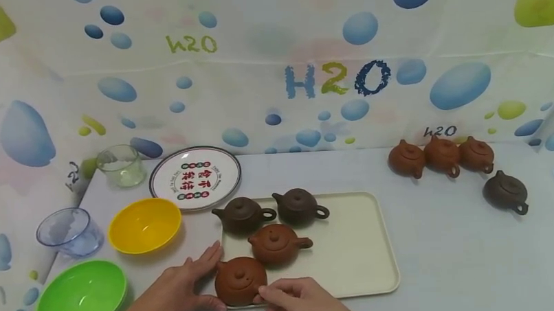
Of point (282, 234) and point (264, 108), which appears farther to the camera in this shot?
point (264, 108)

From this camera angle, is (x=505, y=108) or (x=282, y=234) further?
(x=505, y=108)

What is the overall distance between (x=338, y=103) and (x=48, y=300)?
0.586 meters

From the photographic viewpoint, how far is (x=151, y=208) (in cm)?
60.5

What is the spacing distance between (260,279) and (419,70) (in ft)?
1.621

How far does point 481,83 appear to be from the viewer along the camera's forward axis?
24.36 inches

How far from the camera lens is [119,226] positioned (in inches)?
23.03

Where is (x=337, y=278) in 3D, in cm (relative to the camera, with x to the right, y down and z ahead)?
(10.2, 22.5, 54.3)

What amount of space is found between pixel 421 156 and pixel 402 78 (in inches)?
7.65

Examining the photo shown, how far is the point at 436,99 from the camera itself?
2.129 ft

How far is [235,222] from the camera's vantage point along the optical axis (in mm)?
588

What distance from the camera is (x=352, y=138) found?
73.0cm

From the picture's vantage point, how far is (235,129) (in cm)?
70.5

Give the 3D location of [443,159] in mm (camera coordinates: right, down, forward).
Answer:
(359, 11, 674)

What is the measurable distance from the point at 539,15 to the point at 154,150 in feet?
2.561

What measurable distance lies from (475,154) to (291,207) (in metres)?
0.432

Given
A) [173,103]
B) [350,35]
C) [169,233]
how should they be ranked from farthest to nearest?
1. [173,103]
2. [169,233]
3. [350,35]

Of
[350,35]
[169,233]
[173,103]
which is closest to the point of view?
[350,35]

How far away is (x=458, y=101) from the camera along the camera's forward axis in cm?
65.6

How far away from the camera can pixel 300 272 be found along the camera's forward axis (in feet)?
1.844

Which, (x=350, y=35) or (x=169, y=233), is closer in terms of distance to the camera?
(x=350, y=35)

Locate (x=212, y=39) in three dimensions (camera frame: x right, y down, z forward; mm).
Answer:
(-101, -207, 539)

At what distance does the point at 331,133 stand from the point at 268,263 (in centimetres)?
32.9
